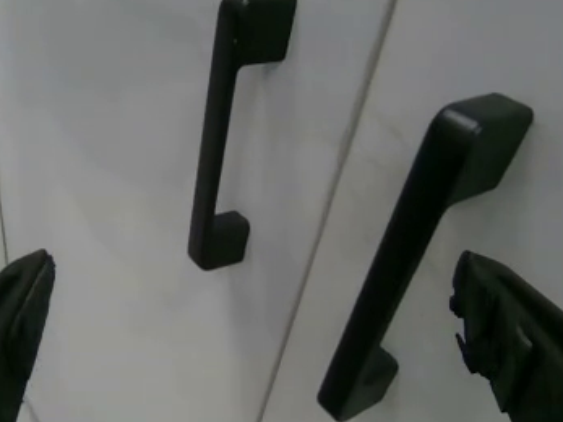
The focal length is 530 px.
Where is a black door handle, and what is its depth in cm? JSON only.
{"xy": [477, 127], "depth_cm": 10.5}
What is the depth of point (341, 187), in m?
0.164
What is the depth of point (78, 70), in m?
0.297
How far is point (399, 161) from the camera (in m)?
0.144
